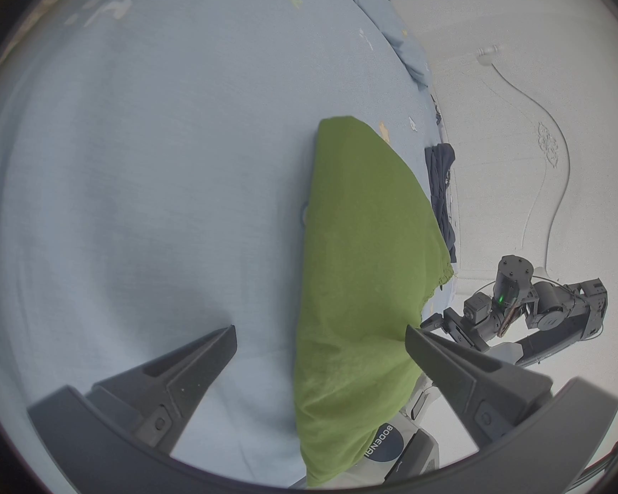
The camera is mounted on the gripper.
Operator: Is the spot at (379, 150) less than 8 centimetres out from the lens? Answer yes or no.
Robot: no
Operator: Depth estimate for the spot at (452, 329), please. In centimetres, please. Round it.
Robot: ~23 centimetres
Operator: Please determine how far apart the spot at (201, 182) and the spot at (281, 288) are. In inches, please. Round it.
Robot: ~3 inches
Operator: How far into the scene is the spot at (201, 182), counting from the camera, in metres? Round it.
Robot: ~0.08 metres
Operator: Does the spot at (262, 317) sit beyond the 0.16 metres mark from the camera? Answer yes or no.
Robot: no
